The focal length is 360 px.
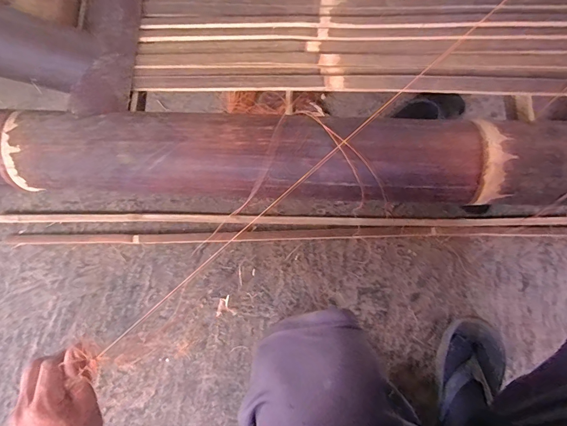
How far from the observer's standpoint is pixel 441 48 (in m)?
0.370

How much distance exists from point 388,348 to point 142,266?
501mm

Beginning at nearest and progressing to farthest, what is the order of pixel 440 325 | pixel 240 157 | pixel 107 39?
pixel 240 157, pixel 107 39, pixel 440 325

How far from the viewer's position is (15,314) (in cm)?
65.6

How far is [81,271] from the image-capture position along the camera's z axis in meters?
0.673

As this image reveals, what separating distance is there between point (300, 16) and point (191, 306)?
51.6 cm

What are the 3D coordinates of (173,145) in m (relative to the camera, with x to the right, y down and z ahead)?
(-0.097, -0.059, 0.314)

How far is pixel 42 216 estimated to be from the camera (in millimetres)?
688

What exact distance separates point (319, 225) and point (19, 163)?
0.510m

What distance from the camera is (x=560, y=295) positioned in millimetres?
733

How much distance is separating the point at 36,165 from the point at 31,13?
0.460 ft

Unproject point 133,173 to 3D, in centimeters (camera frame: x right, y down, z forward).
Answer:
(-13.8, -3.6, 32.5)

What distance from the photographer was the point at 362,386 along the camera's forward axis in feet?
0.936

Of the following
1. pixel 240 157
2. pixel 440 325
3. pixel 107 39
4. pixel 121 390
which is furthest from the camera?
pixel 440 325

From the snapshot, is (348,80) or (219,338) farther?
(219,338)

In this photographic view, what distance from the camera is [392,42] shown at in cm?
37.2

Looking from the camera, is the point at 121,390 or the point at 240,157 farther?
the point at 121,390

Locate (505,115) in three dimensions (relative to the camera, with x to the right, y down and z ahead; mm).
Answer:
(242, -106, 402)

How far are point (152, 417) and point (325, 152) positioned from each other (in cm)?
58.5

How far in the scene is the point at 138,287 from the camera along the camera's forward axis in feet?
2.209

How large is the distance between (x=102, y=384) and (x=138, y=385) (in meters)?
0.066

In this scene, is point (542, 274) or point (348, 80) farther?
point (542, 274)

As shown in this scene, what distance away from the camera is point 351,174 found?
1.058 feet
